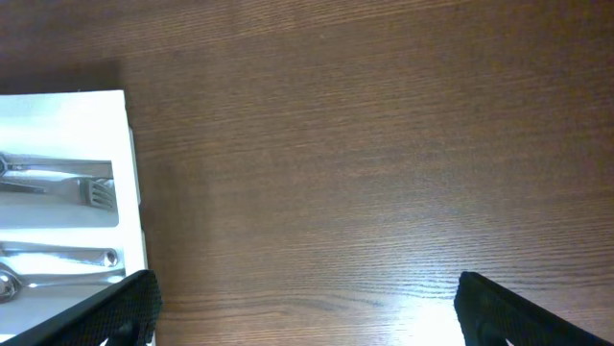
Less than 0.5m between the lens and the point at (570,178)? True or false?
true
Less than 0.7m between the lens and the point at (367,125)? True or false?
true
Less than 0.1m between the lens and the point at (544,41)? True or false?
false
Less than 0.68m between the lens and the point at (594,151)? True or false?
true
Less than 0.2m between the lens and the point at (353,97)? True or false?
false
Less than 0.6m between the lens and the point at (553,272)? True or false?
true
